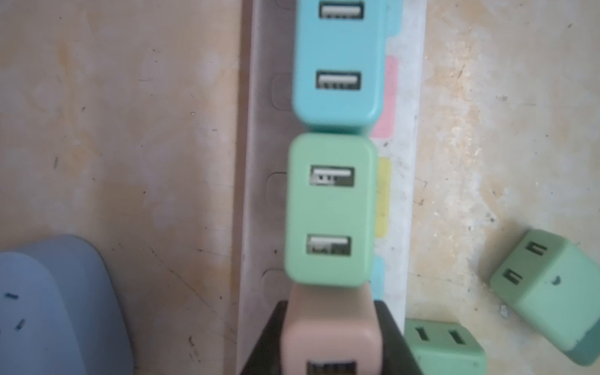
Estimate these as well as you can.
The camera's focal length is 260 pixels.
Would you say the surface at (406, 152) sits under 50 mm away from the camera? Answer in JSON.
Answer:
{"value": false}
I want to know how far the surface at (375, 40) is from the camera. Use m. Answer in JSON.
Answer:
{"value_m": 0.067}
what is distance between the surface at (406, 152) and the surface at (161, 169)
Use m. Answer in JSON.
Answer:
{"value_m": 0.137}
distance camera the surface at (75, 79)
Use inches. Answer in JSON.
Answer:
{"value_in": 6.5}
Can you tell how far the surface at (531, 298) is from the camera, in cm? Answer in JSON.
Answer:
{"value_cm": 11.2}
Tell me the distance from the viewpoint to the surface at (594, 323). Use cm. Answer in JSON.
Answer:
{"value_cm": 10.8}
